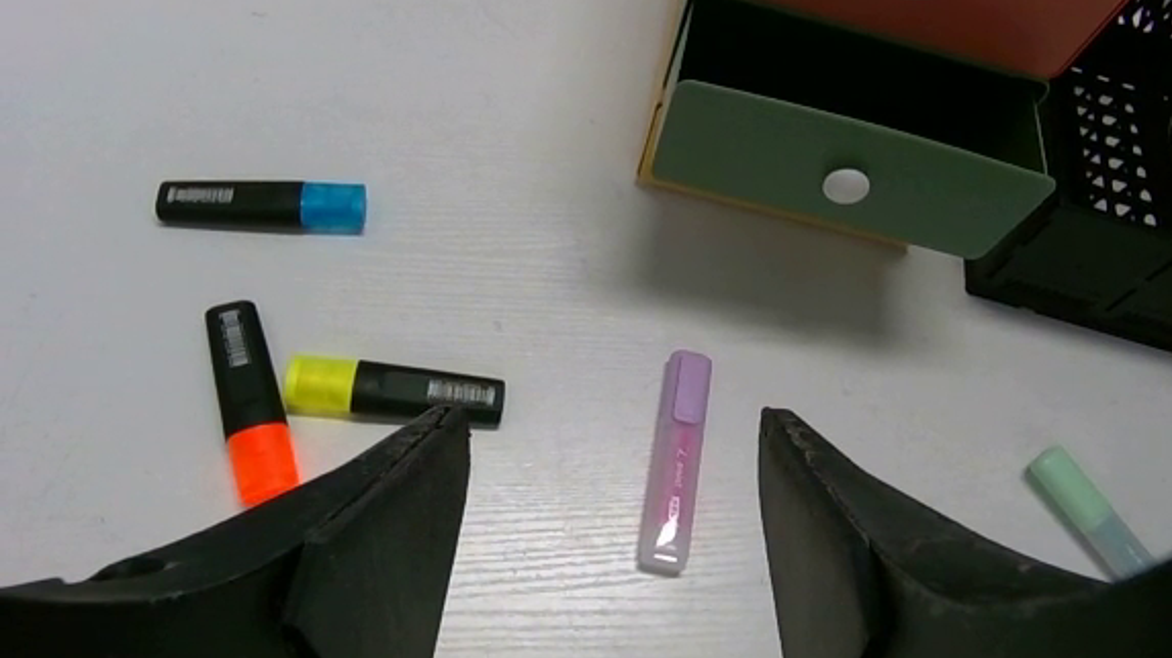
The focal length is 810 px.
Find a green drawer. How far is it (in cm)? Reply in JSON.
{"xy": [907, 113], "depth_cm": 43.4}
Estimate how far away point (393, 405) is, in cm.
39.0
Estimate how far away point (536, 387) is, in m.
0.424
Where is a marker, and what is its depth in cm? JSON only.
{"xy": [260, 454], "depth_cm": 36.4}
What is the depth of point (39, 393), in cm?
37.1
